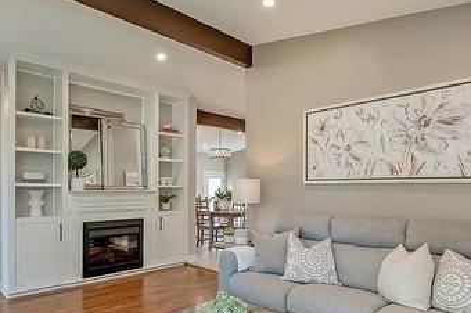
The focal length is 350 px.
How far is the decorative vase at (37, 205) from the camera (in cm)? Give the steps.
Edges: (36, 190), (36, 217)
Physical size ≈ 32.1 cm
Apparent size = 217 - 190 = 27 px
Distance from the camera = focal length · physical size / apparent size = 350 · 32.1 / 27 = 416.1 cm
